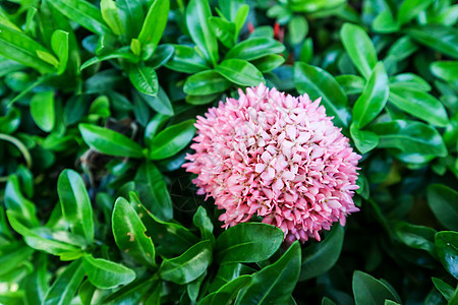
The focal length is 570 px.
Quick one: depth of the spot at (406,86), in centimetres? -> 34.0 cm
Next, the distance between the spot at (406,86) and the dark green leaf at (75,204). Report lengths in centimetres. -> 20.6 cm
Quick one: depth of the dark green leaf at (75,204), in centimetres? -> 32.0 cm
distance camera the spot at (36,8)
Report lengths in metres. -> 0.324 m
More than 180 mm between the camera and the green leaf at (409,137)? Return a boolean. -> true
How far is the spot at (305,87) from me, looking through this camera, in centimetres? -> 32.2 cm
